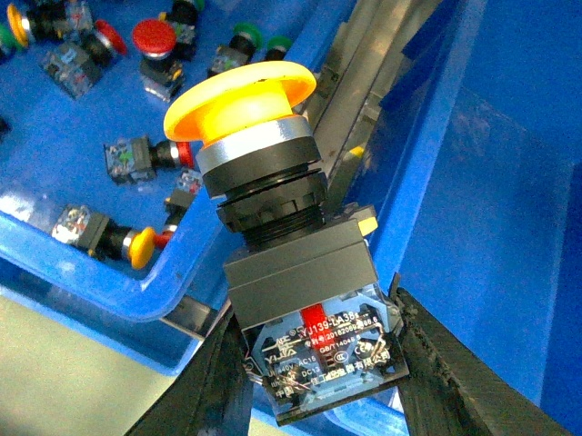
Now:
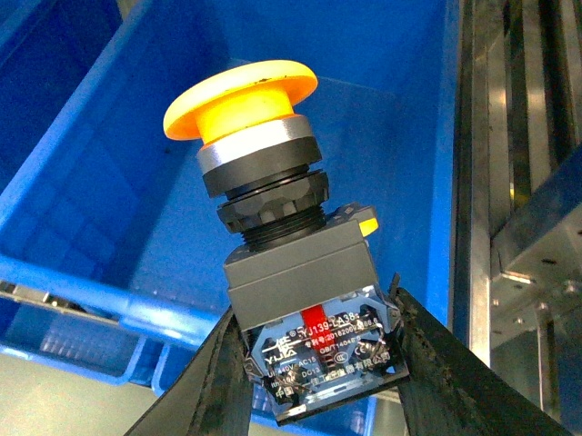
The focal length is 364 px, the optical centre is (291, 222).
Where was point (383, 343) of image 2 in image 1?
moved
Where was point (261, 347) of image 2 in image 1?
moved
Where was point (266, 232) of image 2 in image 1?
moved
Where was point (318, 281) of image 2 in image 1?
moved
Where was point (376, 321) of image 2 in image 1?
moved
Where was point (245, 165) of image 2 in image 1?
moved
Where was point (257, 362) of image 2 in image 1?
moved
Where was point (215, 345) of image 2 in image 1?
on the gripper
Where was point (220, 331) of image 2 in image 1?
on the gripper
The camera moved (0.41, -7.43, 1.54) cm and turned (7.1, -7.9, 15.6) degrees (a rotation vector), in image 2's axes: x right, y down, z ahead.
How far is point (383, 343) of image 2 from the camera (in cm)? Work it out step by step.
Match in image 1: it moved, so can't triangulate
Estimated depth ≈ 8.3 cm
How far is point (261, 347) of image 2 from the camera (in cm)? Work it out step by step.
Match in image 1: it moved, so can't triangulate
Estimated depth ≈ 8.2 cm
